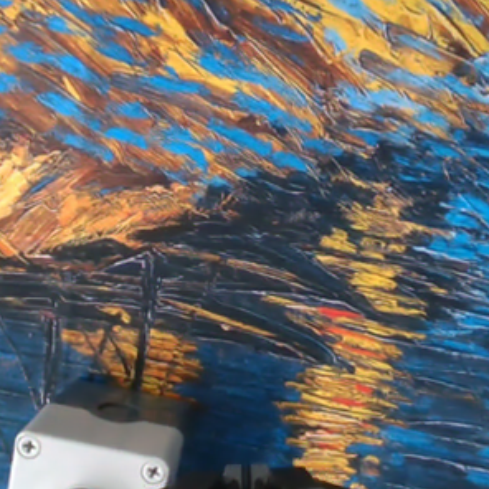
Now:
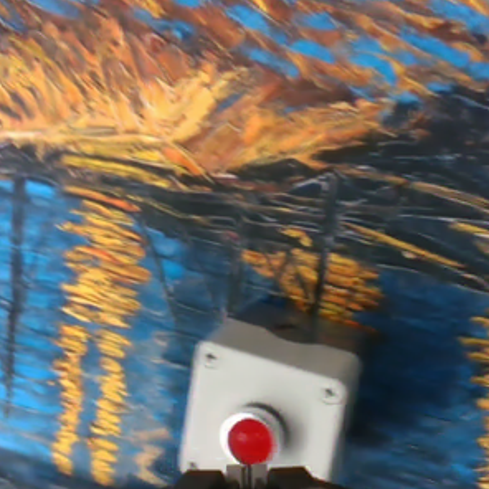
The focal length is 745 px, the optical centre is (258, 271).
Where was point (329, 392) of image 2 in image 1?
[153, 471]
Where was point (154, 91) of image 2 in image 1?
out of view
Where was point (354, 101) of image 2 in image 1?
[168, 184]
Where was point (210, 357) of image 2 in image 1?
[29, 447]
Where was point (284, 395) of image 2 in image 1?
[107, 479]
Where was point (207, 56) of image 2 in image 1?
[18, 140]
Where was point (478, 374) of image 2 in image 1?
[292, 435]
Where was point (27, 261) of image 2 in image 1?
out of view
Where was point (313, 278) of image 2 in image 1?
[133, 354]
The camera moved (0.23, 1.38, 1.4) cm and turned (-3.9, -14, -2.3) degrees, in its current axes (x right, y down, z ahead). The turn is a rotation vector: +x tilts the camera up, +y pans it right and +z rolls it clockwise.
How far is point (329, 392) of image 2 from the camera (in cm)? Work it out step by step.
Same point in image 1: (153, 471)
Lens distortion: small
Without the rotation = (153, 471) rotated by (3.9, 14, 2.3) degrees = (329, 416)
Parallax in y = 416 - 392 = 24 px
Pixels from centre = 416 - 271 = 145 px
Depth = (focal length * move down - pixels from centre * move ahead) / parallax = (745 * 1.38 - 145 * 1.4) / 24 = (1028.1 - 203) / 24 = 825.1 / 24 = 34.4 cm
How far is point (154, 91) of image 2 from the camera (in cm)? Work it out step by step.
Same point in image 1: out of view, so can't triangulate
Depth by eye ≈ 42.6 cm
